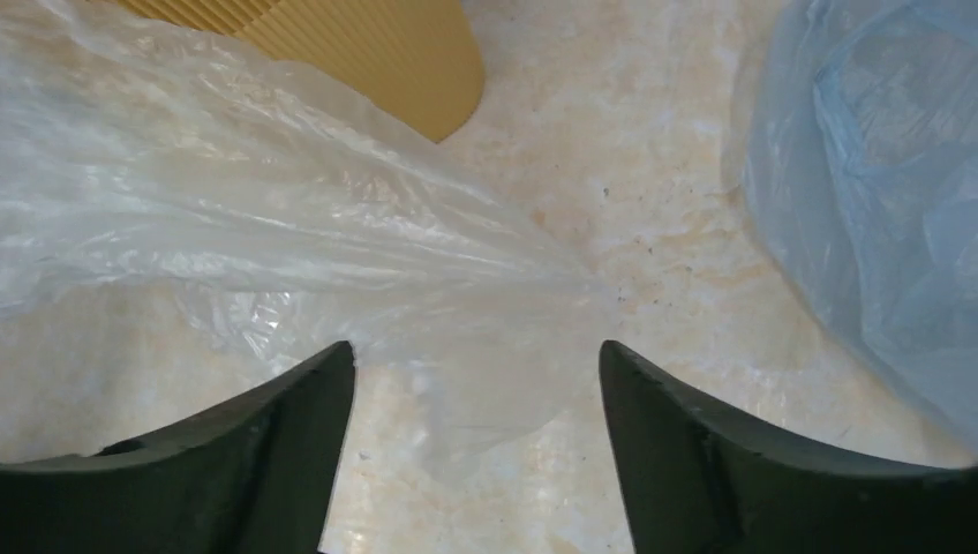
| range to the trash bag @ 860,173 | 298 mm. |
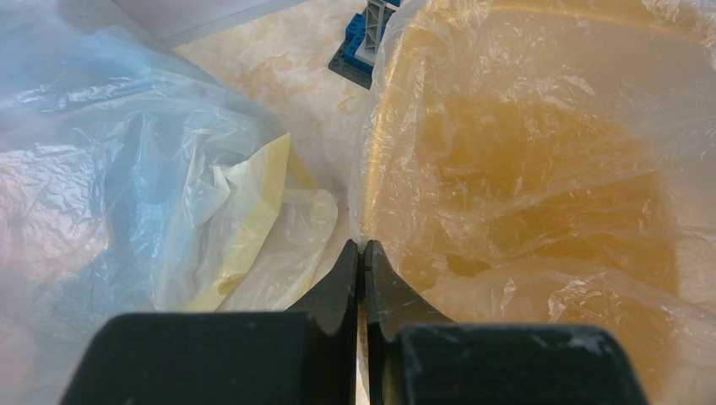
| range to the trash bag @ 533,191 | 254 mm. |
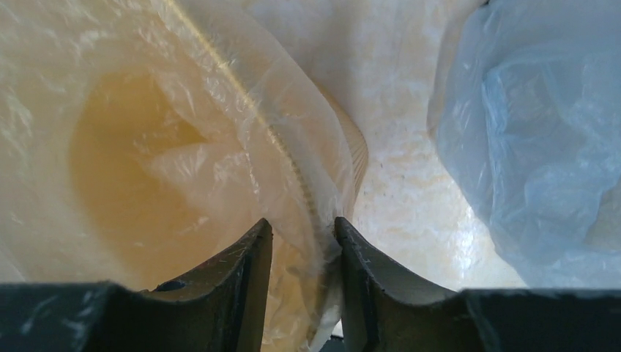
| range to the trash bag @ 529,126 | 299 mm. |
